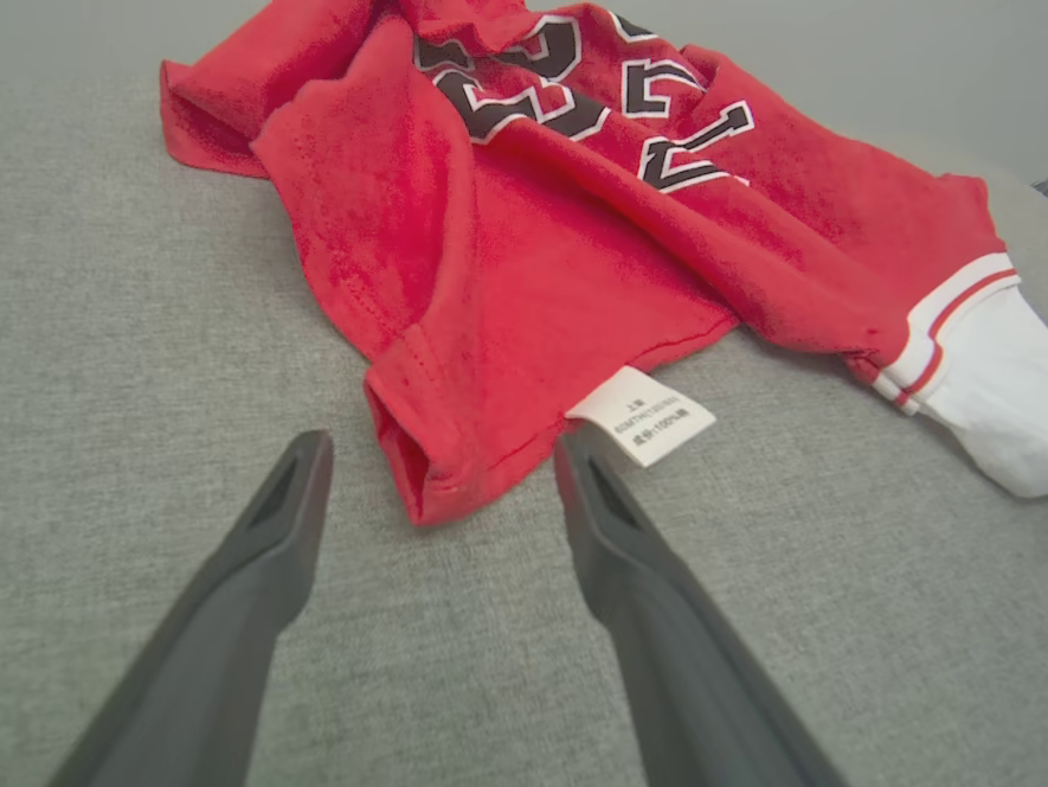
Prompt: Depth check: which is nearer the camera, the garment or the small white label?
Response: the small white label

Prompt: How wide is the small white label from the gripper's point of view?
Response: 2.8 cm

